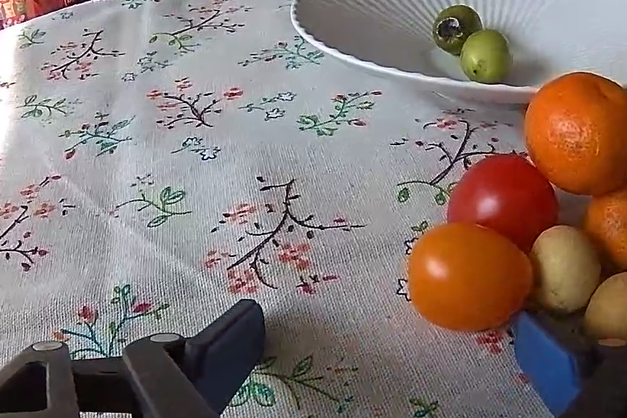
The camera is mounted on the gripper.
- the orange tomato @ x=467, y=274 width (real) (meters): 0.036
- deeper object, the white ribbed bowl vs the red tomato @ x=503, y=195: white ribbed bowl
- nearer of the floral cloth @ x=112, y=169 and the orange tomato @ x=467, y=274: orange tomato
